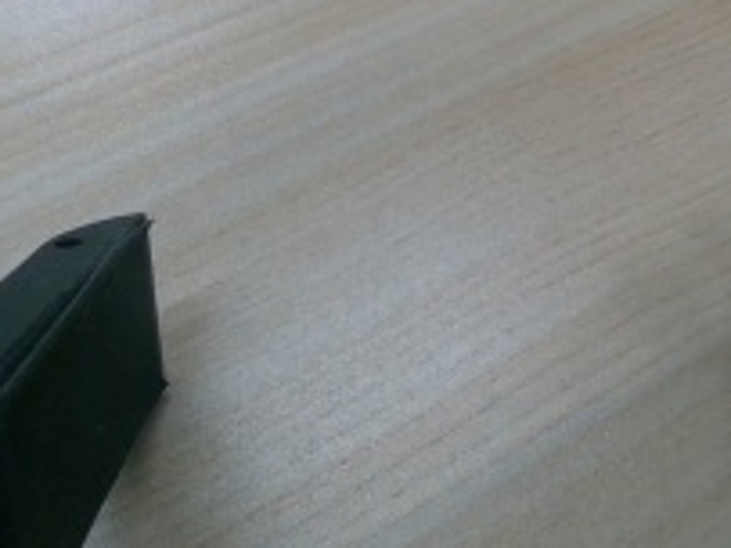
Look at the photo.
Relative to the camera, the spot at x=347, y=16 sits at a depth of 13.2 cm.
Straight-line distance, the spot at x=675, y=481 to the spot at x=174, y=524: 6.3 cm.
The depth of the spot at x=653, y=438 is 10.2 cm.
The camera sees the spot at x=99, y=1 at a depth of 13.4 cm.
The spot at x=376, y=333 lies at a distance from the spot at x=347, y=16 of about 5.7 cm.
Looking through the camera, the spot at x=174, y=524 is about 9.9 cm away.
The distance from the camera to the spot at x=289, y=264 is 11.3 cm.
